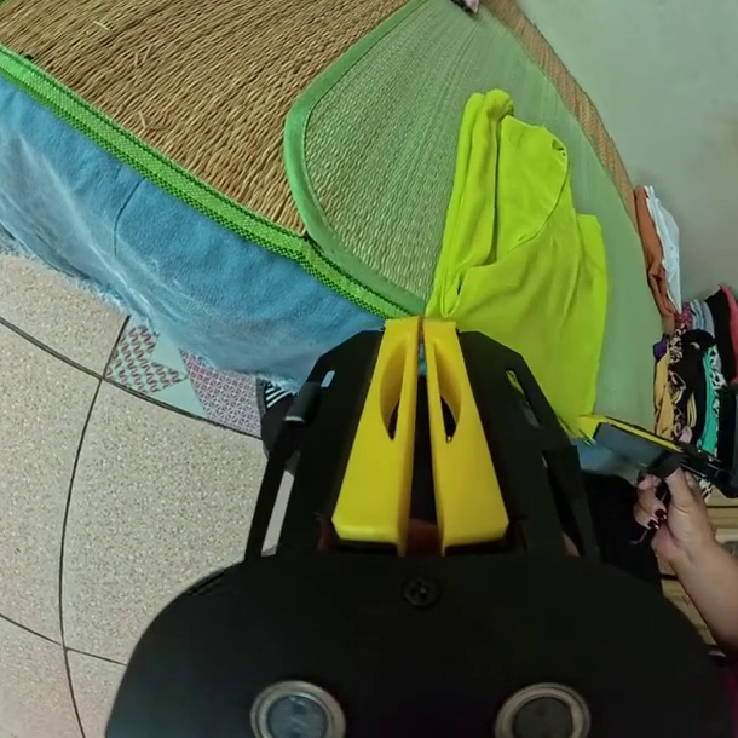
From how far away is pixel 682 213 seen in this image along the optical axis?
94.4cm

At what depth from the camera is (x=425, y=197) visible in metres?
0.286

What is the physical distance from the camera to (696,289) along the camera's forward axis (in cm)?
128.5

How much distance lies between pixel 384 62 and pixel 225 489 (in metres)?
0.852

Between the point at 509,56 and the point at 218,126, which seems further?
the point at 509,56

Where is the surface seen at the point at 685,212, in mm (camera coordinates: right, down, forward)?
(1352, -658, 931)

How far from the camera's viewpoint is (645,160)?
0.843 metres

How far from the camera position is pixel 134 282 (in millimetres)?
256

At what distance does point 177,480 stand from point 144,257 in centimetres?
65.3

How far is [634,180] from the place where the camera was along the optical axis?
3.086 ft

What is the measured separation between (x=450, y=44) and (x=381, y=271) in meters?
0.447

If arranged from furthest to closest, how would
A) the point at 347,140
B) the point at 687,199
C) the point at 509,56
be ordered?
the point at 687,199
the point at 509,56
the point at 347,140

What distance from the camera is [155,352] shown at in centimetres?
68.5

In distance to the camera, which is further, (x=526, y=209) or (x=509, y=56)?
(x=509, y=56)

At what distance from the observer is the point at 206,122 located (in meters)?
0.178

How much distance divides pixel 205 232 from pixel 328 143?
0.117m

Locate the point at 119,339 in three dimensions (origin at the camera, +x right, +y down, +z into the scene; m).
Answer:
(-0.554, -0.051, 0.641)

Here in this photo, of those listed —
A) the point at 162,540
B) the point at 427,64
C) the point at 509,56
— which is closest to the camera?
the point at 427,64

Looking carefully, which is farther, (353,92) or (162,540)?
(162,540)

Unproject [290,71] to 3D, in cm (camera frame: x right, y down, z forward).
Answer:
(-7.7, -24.5, 21.5)

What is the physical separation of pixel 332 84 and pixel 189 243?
0.189 metres

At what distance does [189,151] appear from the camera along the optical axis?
0.568 feet

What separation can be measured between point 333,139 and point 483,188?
16.5cm
